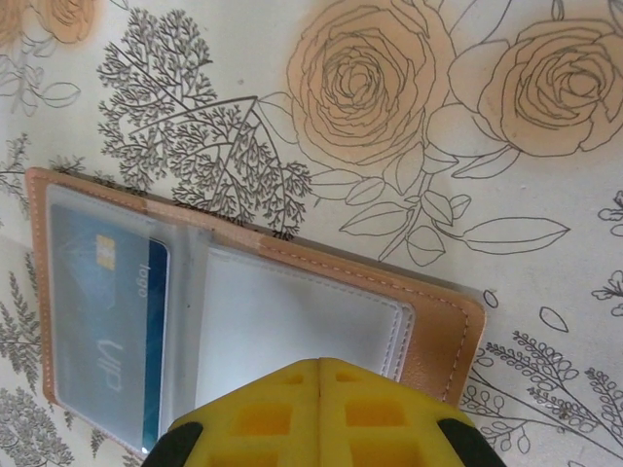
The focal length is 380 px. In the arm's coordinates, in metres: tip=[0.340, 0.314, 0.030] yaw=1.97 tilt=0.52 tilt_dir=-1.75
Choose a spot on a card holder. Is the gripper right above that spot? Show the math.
Card holder: at (438, 326)
Spot straight below the gripper: (334, 359)
Error right in the picture ~ 0.026 m
Error up in the picture ~ 0.013 m
Picture right, in the arm's axes = (cos(yaw), sin(yaw)) = (cos(1.97), sin(1.97)) = (-0.389, 0.921)
Picture up, in the arm's axes = (-sin(yaw), cos(yaw)) = (-0.921, -0.389)
Move = error right * picture right + error up * picture up = 0.026 * (-0.389, 0.921) + 0.013 * (-0.921, -0.389) = (-0.022, 0.019) m
Goal = tip + move = (0.340, 0.314) + (-0.022, 0.019) = (0.318, 0.333) m
Length of the move = sqrt((-0.022)**2 + 0.019**2) = 0.029 m
Lined up (within 0.02 m)? 0.029 >= 0.02, so no
